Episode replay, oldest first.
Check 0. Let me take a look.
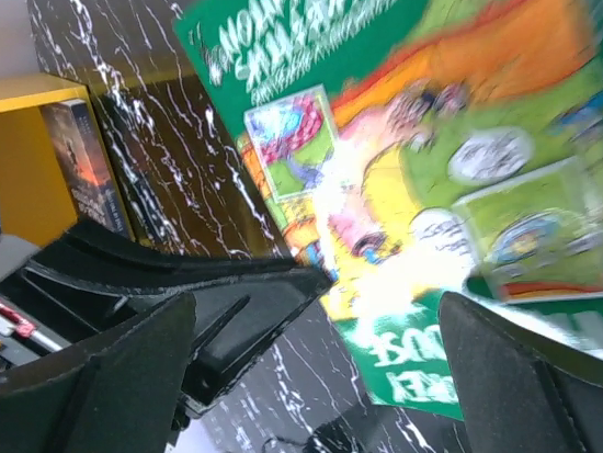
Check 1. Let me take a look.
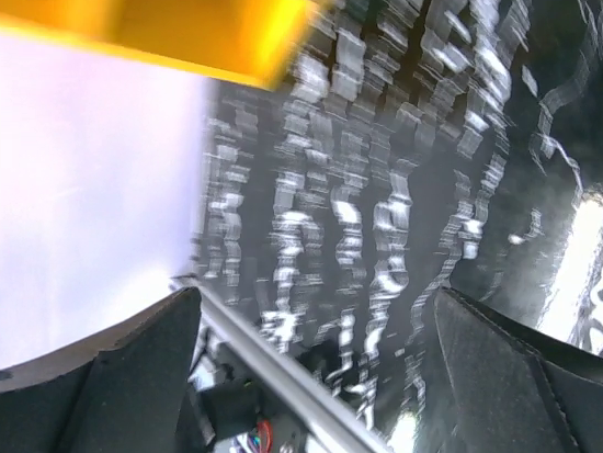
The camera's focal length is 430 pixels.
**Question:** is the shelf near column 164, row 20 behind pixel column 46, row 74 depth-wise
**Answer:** No.

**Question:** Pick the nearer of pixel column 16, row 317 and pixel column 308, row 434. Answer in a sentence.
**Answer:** Of pixel column 16, row 317 and pixel column 308, row 434, the camera is closer to pixel column 308, row 434.

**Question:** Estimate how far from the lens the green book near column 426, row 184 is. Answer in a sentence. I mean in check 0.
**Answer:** Looking through the camera, the green book near column 426, row 184 is about 14.9 cm away.

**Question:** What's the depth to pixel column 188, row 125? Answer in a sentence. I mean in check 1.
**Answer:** Along the camera's viewing axis, pixel column 188, row 125 is 68.3 cm out.

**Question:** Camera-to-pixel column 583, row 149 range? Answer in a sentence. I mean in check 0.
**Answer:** Looking through the camera, pixel column 583, row 149 is about 11.0 cm away.

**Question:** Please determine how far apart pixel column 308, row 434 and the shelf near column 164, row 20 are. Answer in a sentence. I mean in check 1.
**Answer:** The direct distance between pixel column 308, row 434 and the shelf near column 164, row 20 works out to 44.7 cm.

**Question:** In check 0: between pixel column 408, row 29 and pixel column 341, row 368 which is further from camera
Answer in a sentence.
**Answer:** Between pixel column 408, row 29 and pixel column 341, row 368, the one lying at greater depth is pixel column 341, row 368.

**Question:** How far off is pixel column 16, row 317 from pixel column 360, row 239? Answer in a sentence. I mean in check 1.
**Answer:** Taking depth into account, pixel column 360, row 239 and pixel column 16, row 317 are 53.5 cm apart.

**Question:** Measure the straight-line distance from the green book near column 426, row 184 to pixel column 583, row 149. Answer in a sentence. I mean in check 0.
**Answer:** The distance from the green book near column 426, row 184 to pixel column 583, row 149 is 5.0 cm.

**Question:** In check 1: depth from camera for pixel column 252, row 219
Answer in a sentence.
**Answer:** The z-distance from the camera to pixel column 252, row 219 is 52.5 cm.

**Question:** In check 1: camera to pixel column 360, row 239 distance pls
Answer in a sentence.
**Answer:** The photo places pixel column 360, row 239 at a depth of 37.4 cm.

